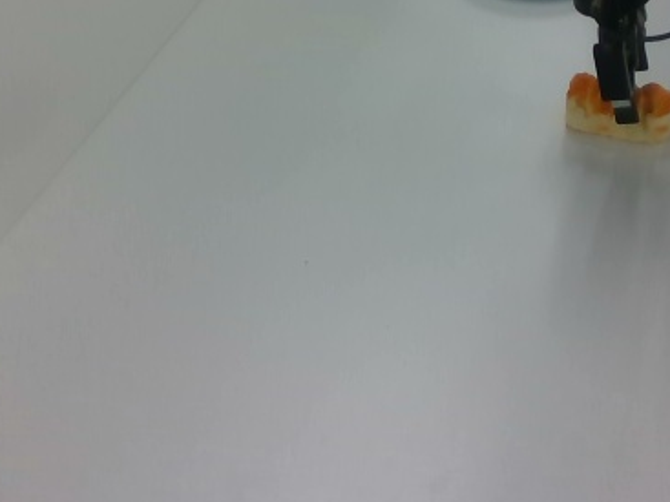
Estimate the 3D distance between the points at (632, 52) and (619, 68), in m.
0.039
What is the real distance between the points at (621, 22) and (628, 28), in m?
0.024
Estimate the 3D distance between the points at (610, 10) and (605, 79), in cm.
6.5
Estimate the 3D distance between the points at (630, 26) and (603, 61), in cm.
5.6
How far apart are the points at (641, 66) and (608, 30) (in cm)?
12.8
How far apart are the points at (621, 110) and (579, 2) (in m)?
0.114
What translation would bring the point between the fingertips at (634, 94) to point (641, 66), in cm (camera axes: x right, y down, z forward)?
1.6, -2.9, 2.8
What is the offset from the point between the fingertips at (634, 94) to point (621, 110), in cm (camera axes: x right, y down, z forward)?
-2.8, 1.6, -5.2
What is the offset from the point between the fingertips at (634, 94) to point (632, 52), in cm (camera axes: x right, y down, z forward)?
-2.2, -3.9, -6.7
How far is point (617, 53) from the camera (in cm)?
102.7
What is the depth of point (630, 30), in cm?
106.4
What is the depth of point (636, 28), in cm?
106.2
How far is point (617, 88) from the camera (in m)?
1.055
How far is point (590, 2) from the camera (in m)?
1.044
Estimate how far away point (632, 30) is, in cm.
106.4
